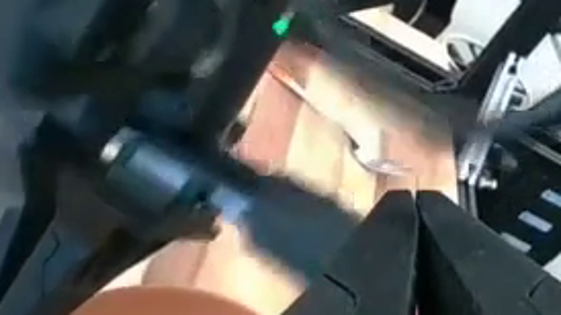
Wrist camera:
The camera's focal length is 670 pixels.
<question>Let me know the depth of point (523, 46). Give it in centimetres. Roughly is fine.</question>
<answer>It's roughly 70 cm from the lens.</answer>
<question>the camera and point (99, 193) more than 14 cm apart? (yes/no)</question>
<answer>yes</answer>
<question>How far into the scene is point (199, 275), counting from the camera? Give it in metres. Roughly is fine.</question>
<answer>I'd estimate 0.46 m.</answer>
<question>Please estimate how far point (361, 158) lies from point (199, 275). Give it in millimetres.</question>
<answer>About 233 mm.</answer>
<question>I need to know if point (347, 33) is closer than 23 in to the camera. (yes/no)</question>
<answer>no</answer>
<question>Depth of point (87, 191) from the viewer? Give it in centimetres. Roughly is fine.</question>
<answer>Looks like 21 cm.</answer>
